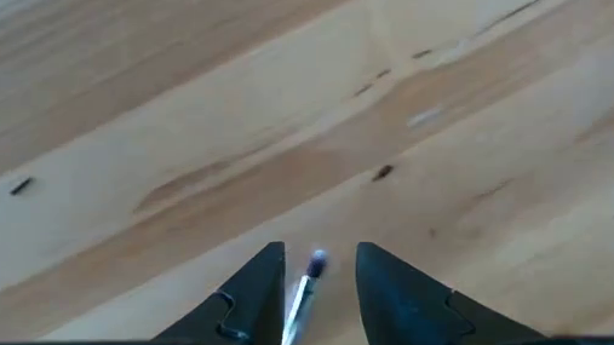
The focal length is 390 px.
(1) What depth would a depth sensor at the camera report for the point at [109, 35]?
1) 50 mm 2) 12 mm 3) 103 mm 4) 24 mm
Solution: 3) 103 mm
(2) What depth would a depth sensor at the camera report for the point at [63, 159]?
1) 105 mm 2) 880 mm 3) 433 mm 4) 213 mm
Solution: 1) 105 mm
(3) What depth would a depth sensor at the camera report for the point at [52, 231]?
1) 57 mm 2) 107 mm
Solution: 2) 107 mm
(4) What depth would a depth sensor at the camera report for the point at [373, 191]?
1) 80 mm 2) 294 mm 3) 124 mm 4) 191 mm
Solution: 3) 124 mm
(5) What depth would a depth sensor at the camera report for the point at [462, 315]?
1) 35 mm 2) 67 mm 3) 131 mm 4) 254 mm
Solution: 2) 67 mm
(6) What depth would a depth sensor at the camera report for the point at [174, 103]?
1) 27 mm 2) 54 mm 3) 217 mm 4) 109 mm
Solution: 4) 109 mm
